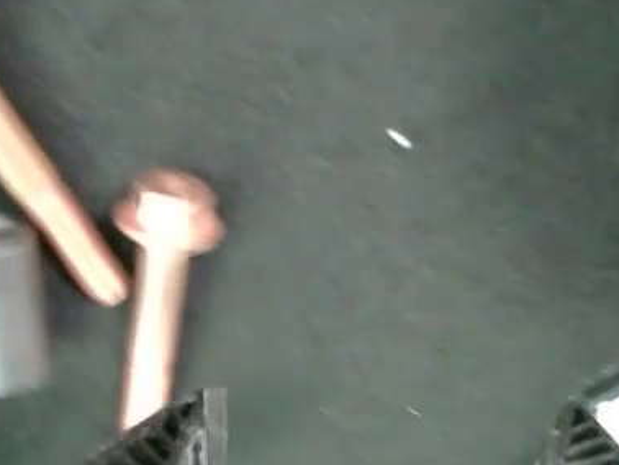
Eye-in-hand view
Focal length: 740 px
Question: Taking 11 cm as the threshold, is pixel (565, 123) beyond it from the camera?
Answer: yes

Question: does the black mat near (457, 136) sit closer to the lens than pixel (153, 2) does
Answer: no

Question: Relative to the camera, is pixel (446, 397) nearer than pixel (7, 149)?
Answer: no

